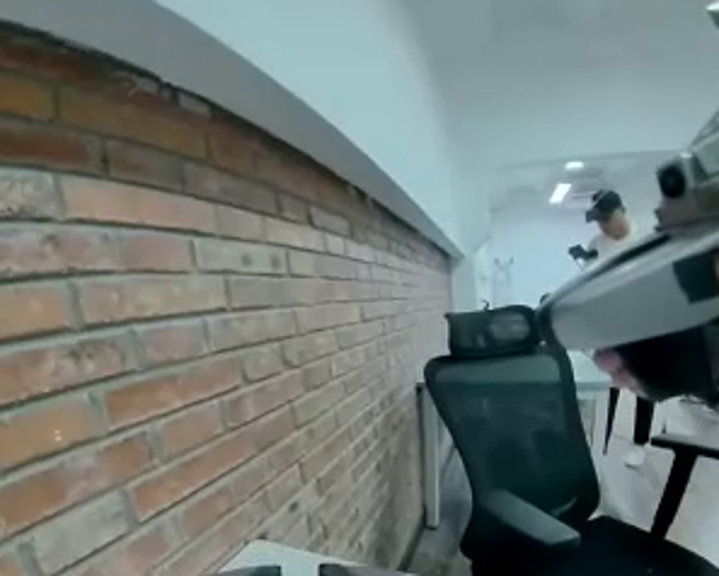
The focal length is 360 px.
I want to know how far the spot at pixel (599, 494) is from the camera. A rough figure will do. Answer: around 87 centimeters
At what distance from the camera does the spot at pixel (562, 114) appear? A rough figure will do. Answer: around 275 centimeters
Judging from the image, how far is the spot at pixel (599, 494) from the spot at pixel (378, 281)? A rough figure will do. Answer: around 94 centimeters
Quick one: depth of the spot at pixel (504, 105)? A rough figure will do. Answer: around 288 centimeters
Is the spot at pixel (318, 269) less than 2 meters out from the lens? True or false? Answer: true
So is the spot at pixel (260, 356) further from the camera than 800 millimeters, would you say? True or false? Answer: false
